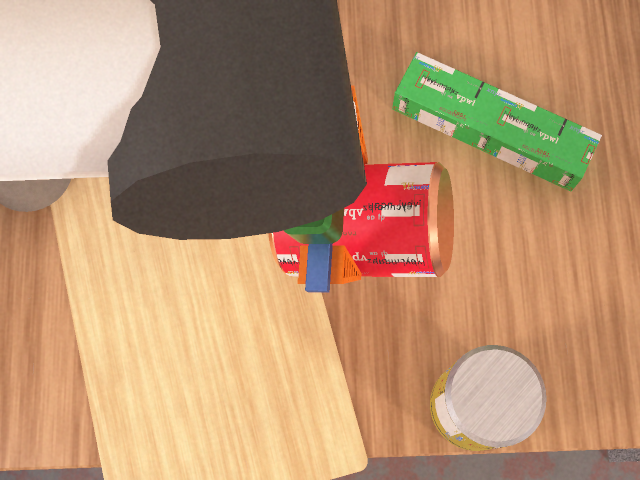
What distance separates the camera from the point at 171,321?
747mm

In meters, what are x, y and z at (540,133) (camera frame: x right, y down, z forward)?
(0.194, -0.094, 0.750)

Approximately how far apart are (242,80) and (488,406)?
39.4cm

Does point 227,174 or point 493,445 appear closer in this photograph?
point 227,174

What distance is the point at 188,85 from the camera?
300mm

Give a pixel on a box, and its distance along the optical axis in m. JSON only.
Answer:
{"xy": [495, 122], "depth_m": 0.754}

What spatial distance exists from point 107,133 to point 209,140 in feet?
0.142

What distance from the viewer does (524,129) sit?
752 mm

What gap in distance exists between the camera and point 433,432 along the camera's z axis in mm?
722

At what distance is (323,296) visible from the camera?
754 mm

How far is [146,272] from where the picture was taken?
0.759m

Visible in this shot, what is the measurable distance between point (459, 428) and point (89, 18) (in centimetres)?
42.3

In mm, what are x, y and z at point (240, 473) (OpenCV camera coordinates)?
(-66, 195, 713)

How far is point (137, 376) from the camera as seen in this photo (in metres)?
0.735

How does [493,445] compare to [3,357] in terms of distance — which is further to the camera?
[3,357]

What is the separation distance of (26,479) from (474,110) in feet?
4.082

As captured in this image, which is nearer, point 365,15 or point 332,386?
point 332,386

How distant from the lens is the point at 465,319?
746 millimetres
